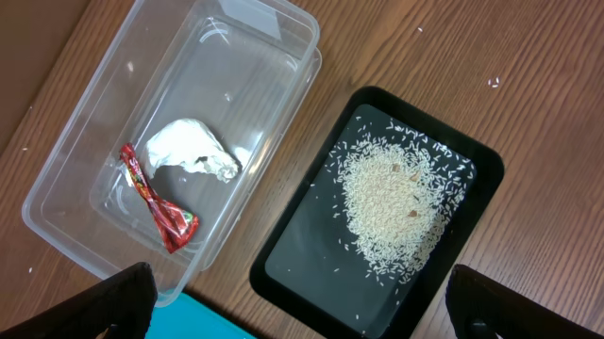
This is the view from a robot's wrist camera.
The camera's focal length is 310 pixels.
In the photo, the red wrapper is found to the left of the gripper.
In the gripper's forward direction, the gap from the tips to the black tray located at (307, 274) measures 21.9 cm.
The gripper's remaining advance to be level with the red wrapper is 23.9 cm.
